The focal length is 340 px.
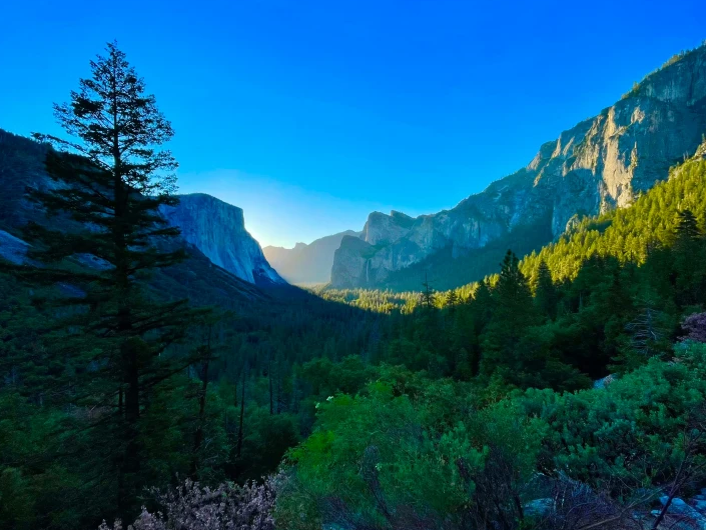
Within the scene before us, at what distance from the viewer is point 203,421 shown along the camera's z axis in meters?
11.9

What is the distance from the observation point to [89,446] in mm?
8833

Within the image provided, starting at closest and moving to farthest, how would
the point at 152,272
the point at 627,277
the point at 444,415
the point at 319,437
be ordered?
the point at 444,415, the point at 152,272, the point at 319,437, the point at 627,277

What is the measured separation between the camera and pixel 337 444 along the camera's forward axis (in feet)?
35.3

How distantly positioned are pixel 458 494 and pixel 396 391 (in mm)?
18386

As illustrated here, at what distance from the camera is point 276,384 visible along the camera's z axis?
187ft

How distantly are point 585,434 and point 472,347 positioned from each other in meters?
23.3

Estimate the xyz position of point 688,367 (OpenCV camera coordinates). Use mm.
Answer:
(8557, 2630, 8391)

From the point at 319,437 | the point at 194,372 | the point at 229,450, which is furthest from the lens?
the point at 194,372

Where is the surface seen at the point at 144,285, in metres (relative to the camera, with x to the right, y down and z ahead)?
(-6.35, 0.65, 10.32)

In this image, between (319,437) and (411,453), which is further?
(319,437)

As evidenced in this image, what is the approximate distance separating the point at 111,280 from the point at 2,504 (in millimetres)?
9674

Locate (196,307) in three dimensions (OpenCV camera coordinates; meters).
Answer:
(-4.93, 1.36, 10.66)

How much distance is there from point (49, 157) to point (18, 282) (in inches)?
129

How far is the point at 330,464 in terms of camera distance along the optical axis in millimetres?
9563

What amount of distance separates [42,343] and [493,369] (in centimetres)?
2217

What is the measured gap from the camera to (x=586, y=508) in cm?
333

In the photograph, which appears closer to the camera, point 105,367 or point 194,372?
point 105,367

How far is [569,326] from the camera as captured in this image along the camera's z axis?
2533 centimetres

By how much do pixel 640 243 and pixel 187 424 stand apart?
5797 centimetres

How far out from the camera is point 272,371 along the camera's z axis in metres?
58.0

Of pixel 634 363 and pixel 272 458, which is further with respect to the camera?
pixel 272 458

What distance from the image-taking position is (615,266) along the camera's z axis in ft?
123
